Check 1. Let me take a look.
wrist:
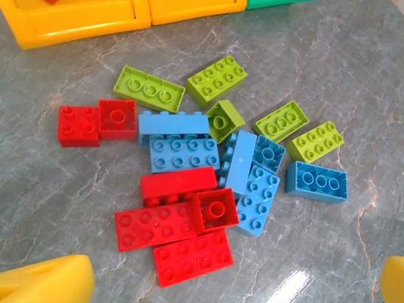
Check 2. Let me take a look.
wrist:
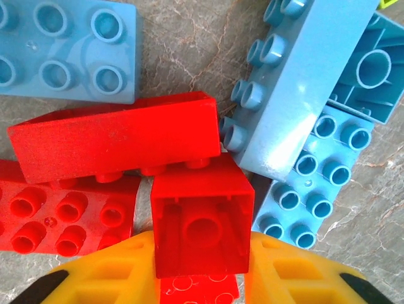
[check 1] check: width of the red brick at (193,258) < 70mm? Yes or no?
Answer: Yes.
